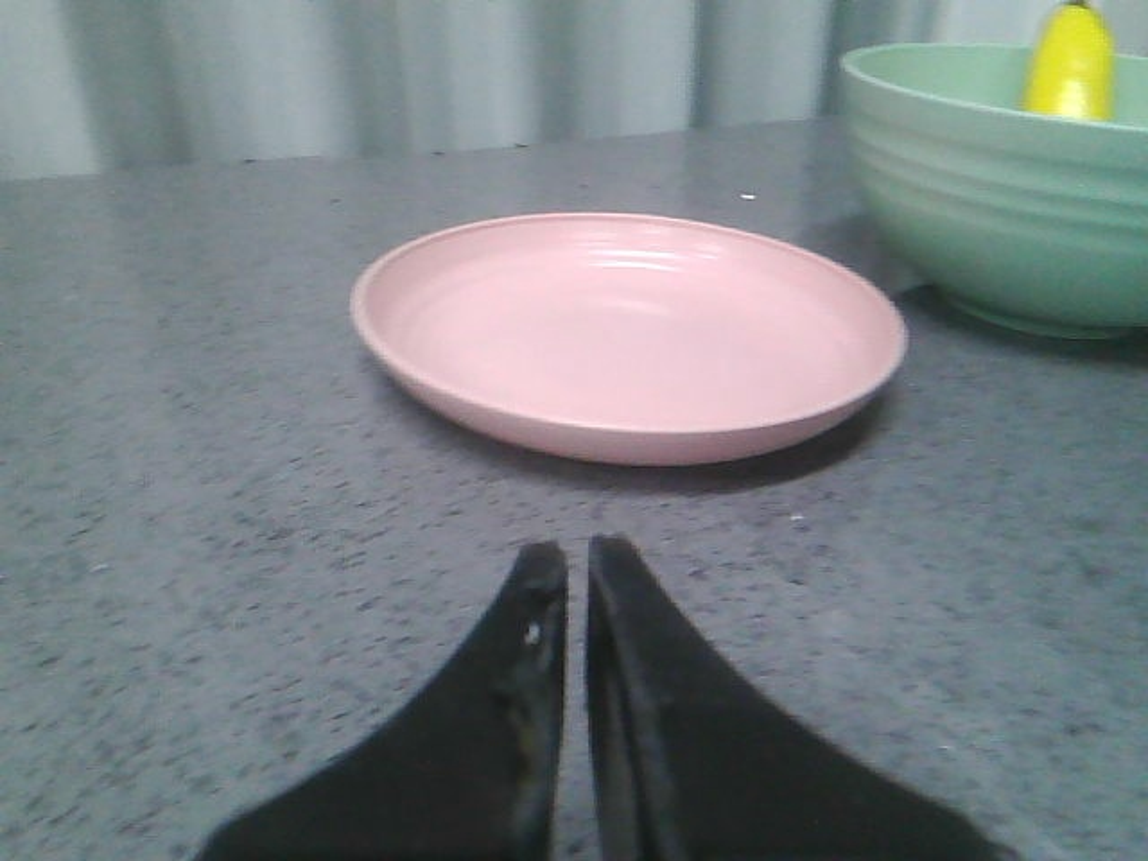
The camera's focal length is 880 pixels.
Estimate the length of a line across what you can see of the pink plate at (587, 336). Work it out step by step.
Physical size: about 18.2 cm
Edges: (363, 339), (904, 339)
Apparent size = 904 - 363 = 541 px
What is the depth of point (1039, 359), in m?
0.357
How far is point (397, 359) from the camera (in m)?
0.279
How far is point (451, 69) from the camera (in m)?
0.641
